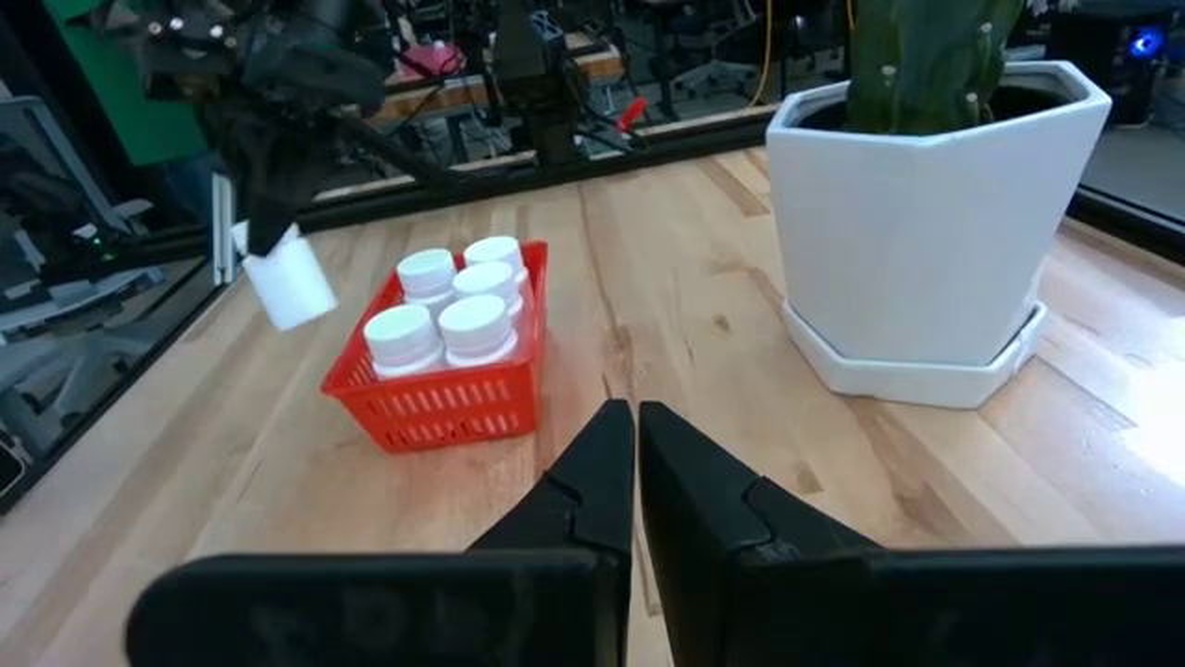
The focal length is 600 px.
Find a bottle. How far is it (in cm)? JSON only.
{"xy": [478, 334], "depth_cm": 30.2}
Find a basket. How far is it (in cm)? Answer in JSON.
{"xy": [454, 406], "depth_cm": 31.5}
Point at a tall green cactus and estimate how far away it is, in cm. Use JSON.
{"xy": [928, 43], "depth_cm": 24.4}
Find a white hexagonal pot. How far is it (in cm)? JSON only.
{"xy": [919, 215], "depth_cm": 24.5}
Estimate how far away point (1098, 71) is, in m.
2.764
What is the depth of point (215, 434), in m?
0.391
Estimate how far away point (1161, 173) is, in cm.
229.1
